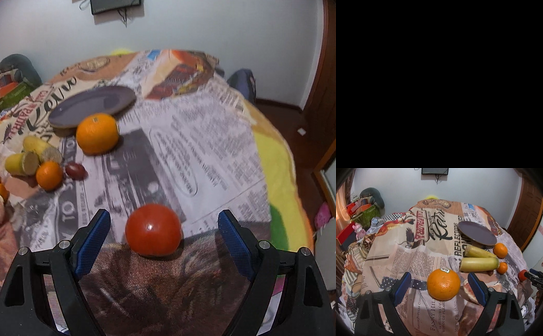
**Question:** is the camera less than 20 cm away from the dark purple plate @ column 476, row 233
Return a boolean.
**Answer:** false

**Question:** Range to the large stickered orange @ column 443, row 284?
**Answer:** about 12.6 cm

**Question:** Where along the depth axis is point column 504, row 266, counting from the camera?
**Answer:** about 17.7 cm

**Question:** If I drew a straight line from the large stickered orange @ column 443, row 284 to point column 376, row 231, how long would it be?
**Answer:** about 54.0 cm

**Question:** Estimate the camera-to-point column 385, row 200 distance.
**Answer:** about 94.4 cm

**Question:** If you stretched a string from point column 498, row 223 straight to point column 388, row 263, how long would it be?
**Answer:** about 230.8 cm

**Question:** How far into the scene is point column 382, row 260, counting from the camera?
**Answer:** about 20.7 cm

